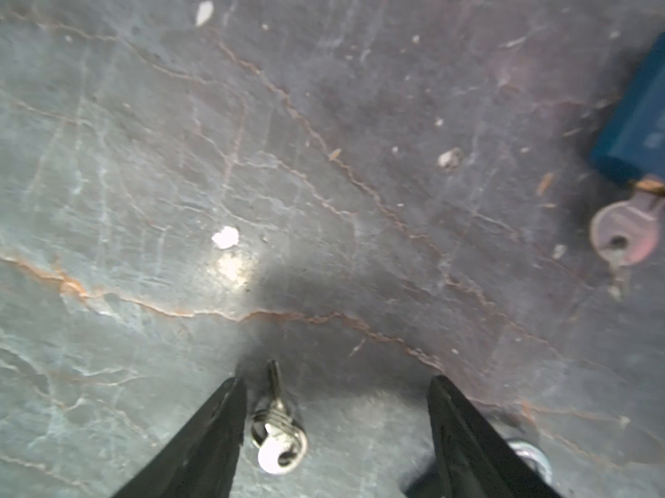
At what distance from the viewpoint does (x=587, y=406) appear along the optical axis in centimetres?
10.1

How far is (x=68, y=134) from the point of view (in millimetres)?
84

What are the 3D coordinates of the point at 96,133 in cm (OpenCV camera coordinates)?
(-7.1, -3.3, 8.4)

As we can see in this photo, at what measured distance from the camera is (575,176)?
84 millimetres

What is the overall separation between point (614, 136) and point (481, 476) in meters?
0.088

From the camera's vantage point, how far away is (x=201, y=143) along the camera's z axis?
0.084 metres

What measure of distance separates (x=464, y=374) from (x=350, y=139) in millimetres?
85

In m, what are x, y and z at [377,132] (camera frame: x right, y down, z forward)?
(0.014, -0.033, 0.082)

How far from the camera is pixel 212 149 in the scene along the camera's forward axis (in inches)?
3.32

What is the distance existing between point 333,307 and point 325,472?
63 mm

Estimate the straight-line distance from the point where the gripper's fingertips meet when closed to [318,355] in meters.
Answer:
0.014

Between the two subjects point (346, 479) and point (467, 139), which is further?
point (346, 479)

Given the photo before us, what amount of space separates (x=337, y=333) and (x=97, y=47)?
0.108 metres

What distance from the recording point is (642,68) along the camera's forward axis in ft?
0.238

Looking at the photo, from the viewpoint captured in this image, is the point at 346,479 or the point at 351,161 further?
the point at 346,479

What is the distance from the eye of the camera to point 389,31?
3.00 inches

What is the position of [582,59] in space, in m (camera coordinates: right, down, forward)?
(0.072, -0.051, 0.076)

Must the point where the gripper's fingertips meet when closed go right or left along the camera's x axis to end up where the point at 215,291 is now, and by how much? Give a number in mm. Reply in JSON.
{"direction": "left", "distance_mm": 40}

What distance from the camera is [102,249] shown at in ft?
0.301

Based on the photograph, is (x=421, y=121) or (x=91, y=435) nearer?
(x=421, y=121)

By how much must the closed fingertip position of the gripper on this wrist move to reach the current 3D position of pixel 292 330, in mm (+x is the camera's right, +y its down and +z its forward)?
(-15, -21, 0)

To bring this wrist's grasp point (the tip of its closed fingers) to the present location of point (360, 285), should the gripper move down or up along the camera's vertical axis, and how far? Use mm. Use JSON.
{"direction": "up", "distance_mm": 36}

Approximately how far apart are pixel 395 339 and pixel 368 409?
28mm

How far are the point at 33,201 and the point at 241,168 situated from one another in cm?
6.7

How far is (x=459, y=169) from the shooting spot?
0.084m
